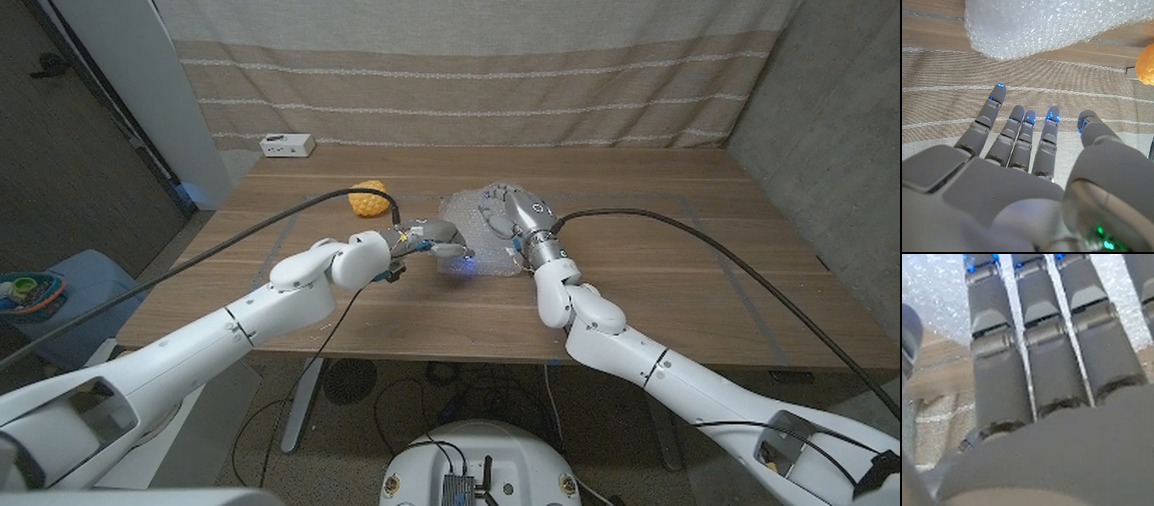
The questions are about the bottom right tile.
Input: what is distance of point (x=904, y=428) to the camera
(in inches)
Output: 40.8 in.
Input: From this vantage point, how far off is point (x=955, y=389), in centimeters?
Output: 88.1 cm.
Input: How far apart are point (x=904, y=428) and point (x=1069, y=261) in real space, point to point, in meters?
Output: 0.981 m.
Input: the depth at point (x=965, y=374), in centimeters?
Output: 68.8 cm.
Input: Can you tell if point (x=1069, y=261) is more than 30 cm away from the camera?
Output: No.
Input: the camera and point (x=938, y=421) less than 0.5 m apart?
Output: No.
